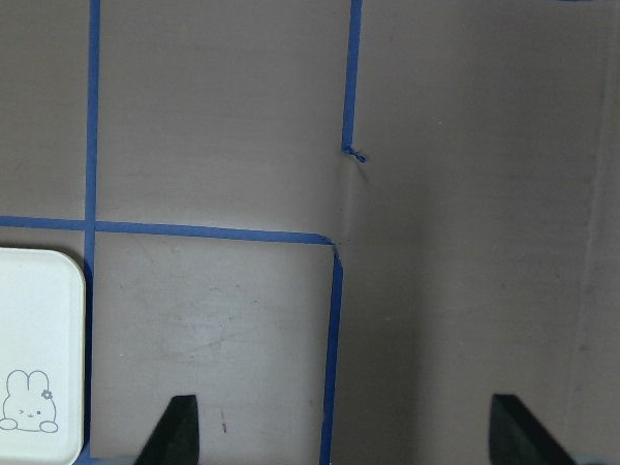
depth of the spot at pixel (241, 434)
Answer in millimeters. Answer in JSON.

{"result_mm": 479}

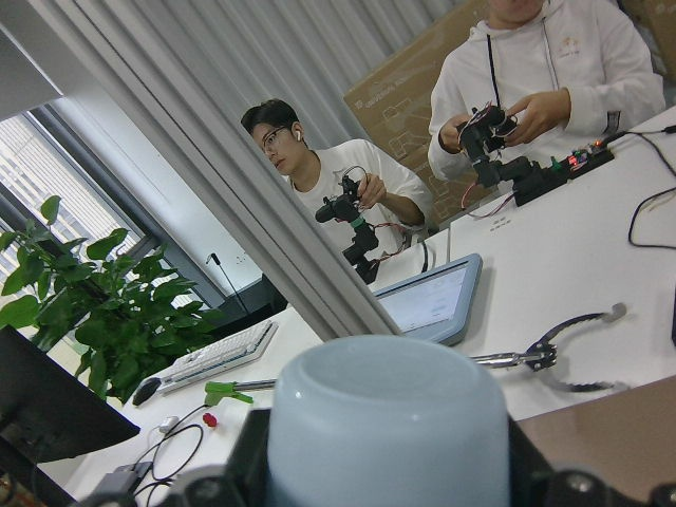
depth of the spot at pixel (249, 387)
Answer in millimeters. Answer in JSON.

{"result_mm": 954}

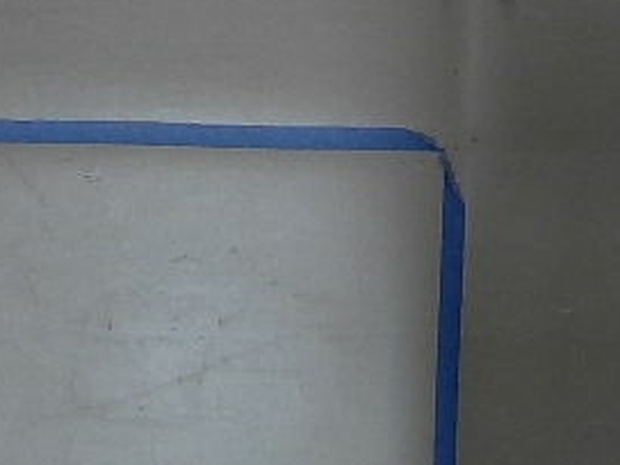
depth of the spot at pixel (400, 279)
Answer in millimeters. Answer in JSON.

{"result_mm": 465}

